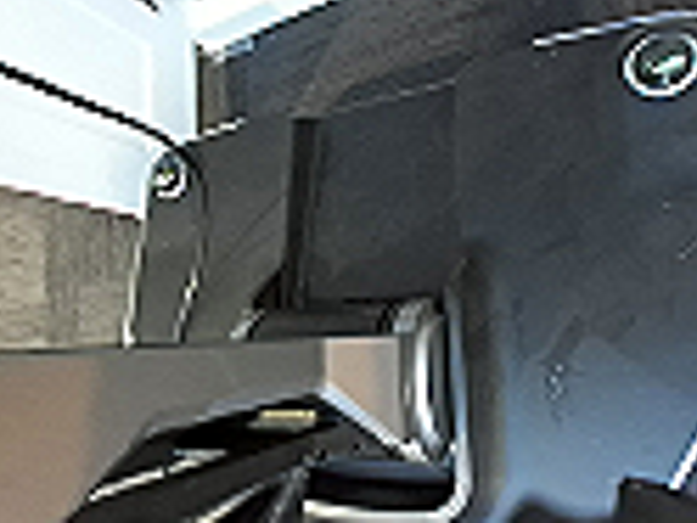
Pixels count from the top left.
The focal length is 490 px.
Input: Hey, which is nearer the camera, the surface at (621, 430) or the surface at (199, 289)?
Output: the surface at (621, 430)
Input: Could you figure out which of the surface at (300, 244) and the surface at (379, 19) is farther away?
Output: the surface at (379, 19)
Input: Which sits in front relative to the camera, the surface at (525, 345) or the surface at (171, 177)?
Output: the surface at (525, 345)
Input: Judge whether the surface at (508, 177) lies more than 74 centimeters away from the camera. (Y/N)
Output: N
